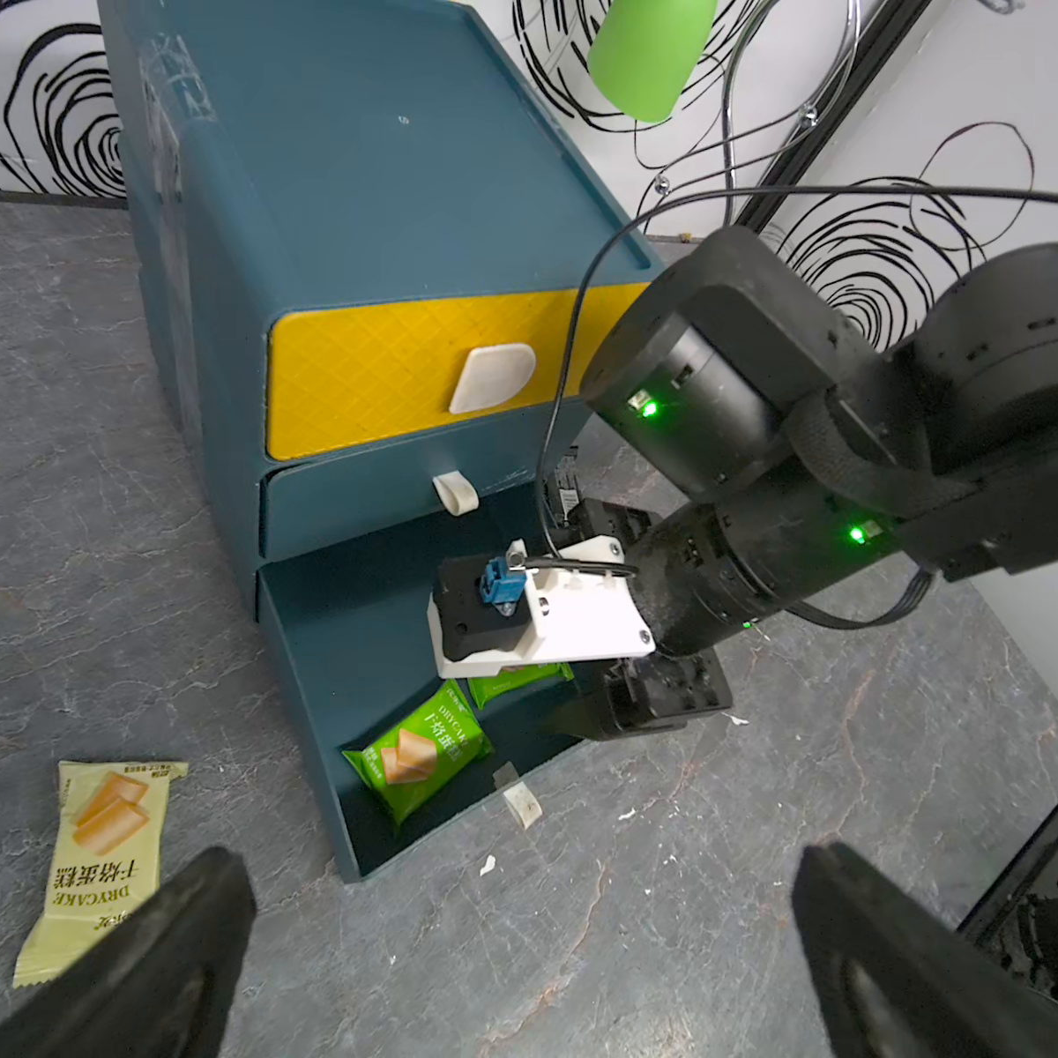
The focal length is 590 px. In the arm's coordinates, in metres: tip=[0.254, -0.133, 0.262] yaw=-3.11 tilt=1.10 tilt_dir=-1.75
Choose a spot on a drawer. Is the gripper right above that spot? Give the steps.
Drawer: pixel (336, 497)
Spot straight below the gripper: (324, 927)
Gap right in the picture: about -0.036 m, after correcting for the viewing angle (in raw pixels, the point is right of the landing spot)
Gap up in the picture: about 0.151 m
Picture right, in the arm's axes = (cos(yaw), sin(yaw)) = (cos(-3.11), sin(-3.11)) = (-1.000, -0.032)
Picture up, in the arm's axes = (-sin(yaw), cos(yaw)) = (0.032, -1.000)
Move = gap right * picture right + gap up * picture up = -0.036 * (-1.000, -0.032) + 0.151 * (0.032, -1.000) = (0.041, -0.150) m
New position = tip + move = (0.254, -0.133) + (0.041, -0.150) = (0.295, -0.283) m
Length of the move = sqrt(0.041^2 + (-0.150)^2) = 0.156 m
Lined up (within 0.02 m)? 0.156 >= 0.02, so no
